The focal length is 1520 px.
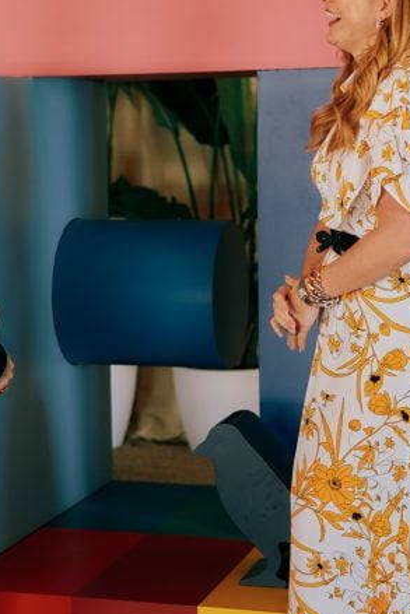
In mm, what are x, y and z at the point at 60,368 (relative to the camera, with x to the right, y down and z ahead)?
(-312, 133, 3292)

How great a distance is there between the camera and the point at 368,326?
2346 millimetres

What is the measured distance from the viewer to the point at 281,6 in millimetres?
2805

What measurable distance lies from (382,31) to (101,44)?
0.74 meters

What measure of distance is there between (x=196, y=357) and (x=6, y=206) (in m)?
0.48

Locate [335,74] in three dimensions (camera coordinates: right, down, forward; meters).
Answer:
(0.24, -0.43, 2.80)

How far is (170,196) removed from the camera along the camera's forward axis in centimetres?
523

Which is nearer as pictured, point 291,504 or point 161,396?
point 291,504

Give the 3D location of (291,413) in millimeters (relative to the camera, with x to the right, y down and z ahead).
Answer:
(163, 200, 2880)

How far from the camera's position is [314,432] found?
95.0 inches

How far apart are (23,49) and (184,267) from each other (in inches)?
21.2

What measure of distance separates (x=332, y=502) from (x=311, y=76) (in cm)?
84

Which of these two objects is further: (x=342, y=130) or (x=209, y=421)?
(x=209, y=421)

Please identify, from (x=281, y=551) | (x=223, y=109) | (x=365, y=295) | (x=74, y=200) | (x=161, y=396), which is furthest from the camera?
(x=161, y=396)

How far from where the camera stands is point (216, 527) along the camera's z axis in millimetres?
3221

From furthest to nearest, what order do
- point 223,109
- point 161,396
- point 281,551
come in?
point 161,396 > point 223,109 > point 281,551

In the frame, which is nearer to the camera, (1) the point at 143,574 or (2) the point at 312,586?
(2) the point at 312,586

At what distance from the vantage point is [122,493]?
3.53m

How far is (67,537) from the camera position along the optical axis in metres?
3.16

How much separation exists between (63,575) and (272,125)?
939 mm

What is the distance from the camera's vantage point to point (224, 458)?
2.72 metres

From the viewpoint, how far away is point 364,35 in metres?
2.38

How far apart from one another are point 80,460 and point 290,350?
75 cm
